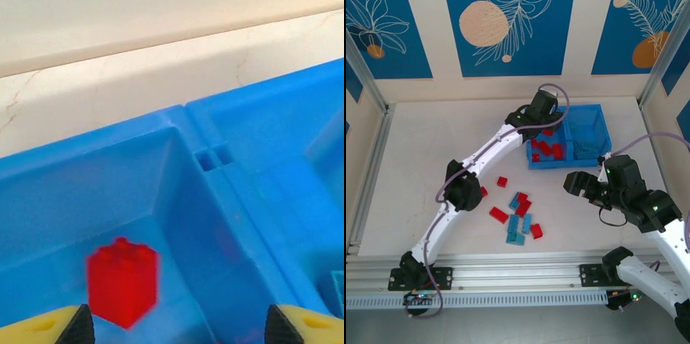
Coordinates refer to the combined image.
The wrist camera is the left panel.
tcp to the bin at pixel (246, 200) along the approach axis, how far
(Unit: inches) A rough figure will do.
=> 3 inches
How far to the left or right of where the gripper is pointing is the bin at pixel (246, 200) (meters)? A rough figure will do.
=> 0.03 meters to the right
